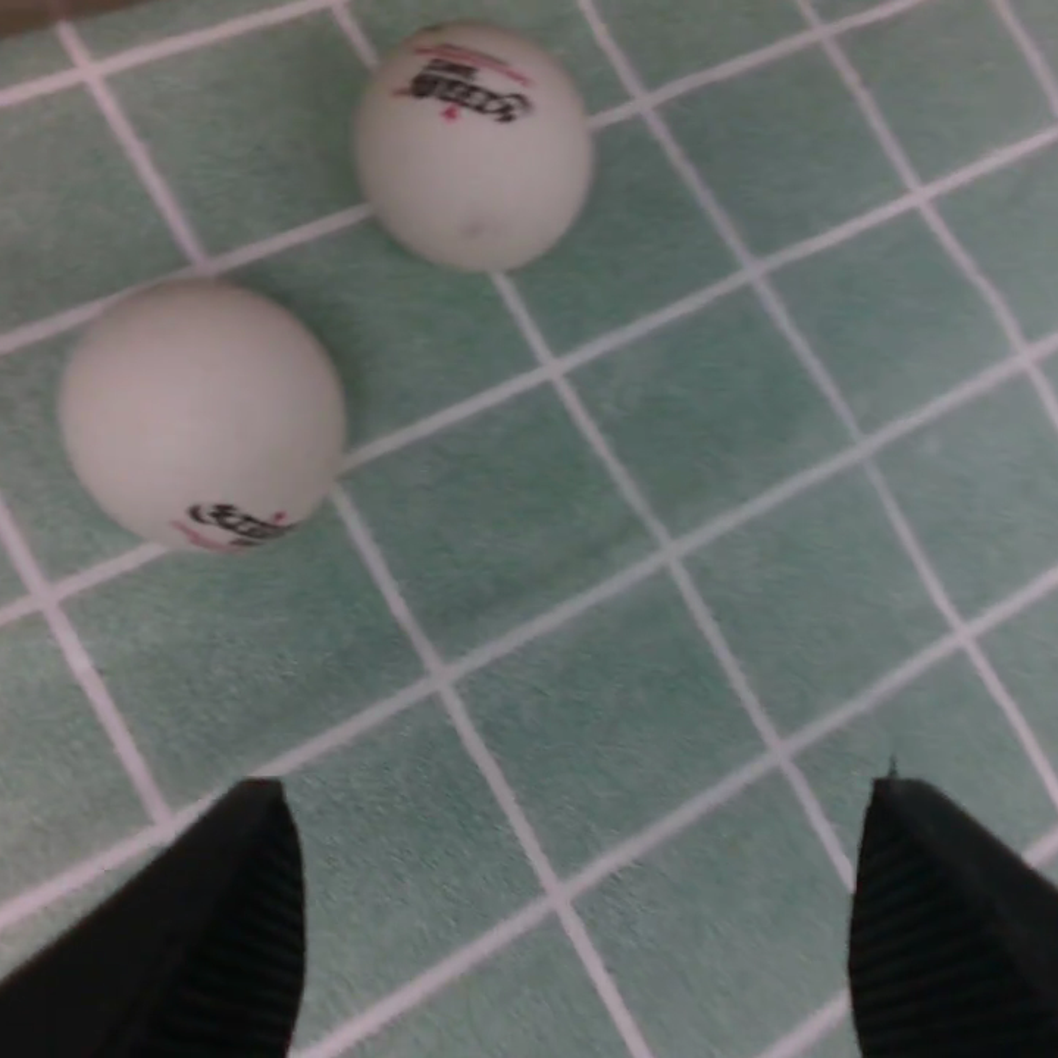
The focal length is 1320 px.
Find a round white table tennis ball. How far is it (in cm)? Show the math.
Position in the image: (202, 391)
Endpoints: (66, 374), (339, 459)
Apparent size = √((339 - 66)² + (459 - 374)²) = 286 px
Actual size ≈ 4.0 cm
Depth = focal length × actual size / apparent size = 1320 × 4.0 / 286 = 18.5 cm
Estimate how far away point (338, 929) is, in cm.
20.4
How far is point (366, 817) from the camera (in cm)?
21.0
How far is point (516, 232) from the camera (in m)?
0.217
